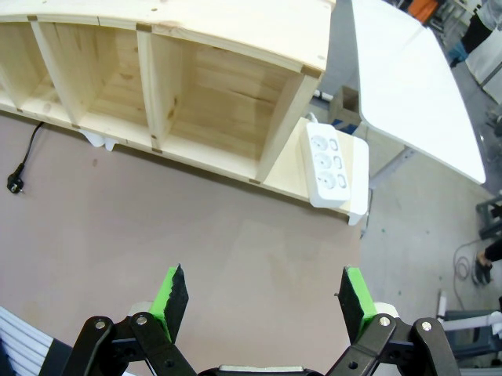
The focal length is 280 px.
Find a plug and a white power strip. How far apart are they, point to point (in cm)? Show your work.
Plug: pixel (14, 182), depth ≈ 45.2 cm
White power strip: pixel (323, 158), depth ≈ 54.0 cm
Difference in the image plane ≈ 64.6 cm
Depth difference = 54.0 - 45.2 = 8.8 cm
Straight-line distance = √(difference in the image plane² + depth difference²) = √(64.6² + 8.8²) = 65.2 cm
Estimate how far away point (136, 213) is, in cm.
51.1
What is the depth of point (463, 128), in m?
0.92
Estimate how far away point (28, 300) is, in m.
0.39
